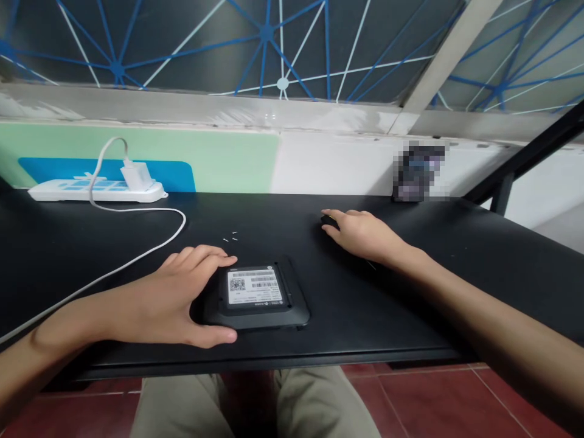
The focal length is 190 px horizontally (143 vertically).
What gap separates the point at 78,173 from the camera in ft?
1.065

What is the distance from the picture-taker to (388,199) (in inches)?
21.68

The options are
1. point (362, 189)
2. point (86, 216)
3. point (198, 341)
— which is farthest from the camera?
point (362, 189)

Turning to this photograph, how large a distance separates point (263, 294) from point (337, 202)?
1.247ft

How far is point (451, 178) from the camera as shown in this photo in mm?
506

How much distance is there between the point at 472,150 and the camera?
1.678 ft

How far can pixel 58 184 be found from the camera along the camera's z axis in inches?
11.87

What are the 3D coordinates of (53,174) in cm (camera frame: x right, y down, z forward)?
(-49.9, -12.5, 30.6)

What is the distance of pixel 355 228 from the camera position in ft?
0.964

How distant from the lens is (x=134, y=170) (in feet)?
1.001

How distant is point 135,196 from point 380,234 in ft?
1.406

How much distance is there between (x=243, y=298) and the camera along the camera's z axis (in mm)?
200

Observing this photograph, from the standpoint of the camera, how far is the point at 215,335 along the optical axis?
15.7cm

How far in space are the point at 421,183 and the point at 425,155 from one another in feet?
0.266

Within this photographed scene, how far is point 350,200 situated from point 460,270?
1.054 feet

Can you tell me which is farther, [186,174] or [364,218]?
[186,174]

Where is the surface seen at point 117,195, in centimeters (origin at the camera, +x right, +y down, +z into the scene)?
(-33.8, -6.1, 31.1)

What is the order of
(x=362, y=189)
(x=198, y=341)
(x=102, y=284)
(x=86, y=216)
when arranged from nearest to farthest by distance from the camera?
(x=198, y=341)
(x=102, y=284)
(x=86, y=216)
(x=362, y=189)

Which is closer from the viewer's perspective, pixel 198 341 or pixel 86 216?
pixel 198 341

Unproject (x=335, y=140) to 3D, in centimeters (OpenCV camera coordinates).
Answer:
(8.7, -21.8, 43.7)

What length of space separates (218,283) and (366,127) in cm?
51.8

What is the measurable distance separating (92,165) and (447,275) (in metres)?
0.635
